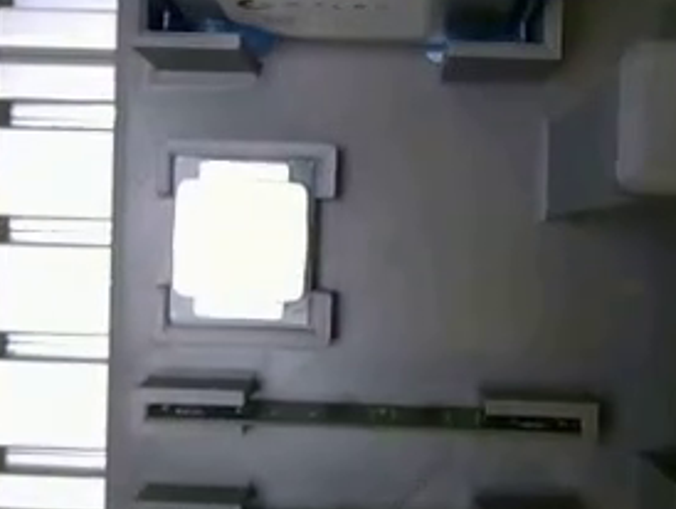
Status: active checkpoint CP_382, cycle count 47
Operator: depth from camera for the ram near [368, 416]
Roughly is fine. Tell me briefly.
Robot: 32 centimeters from the camera.
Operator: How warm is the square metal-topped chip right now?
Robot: I can't tell its temperature from a photo.
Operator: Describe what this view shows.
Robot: A grey surface is seen from above, with computer parts sitting in grey holders on it. A bright square chip rests between two brackets, and a long thin green board stands in slots below it. Along the left edge is a row of very bright white strips, and part of a pale object held in brackets shows at the top.
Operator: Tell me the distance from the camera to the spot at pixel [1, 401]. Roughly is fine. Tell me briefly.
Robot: Roughly 34 centimeters from the viewpoint.
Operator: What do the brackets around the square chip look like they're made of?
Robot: They look like grey plastic.
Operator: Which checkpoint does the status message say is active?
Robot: CP_382
